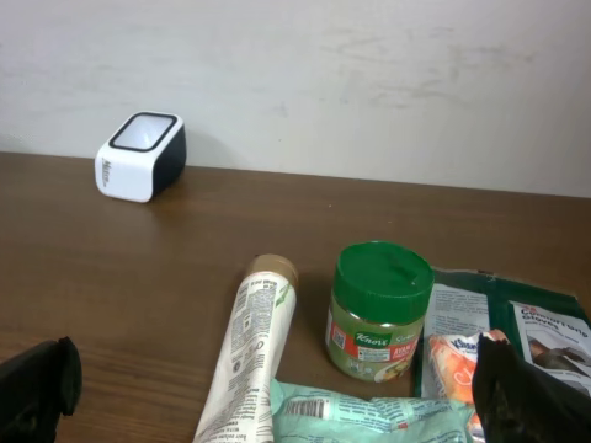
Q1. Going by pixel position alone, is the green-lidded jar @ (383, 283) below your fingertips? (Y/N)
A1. N

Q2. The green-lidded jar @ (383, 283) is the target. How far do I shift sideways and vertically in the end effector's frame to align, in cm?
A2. right: 7.6 centimeters, then down: 7.5 centimeters

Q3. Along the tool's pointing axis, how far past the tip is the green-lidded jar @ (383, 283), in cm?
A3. 14.9 centimeters

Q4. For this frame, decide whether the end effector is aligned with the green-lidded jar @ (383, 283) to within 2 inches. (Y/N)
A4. N

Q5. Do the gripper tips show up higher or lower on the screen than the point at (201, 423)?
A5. higher

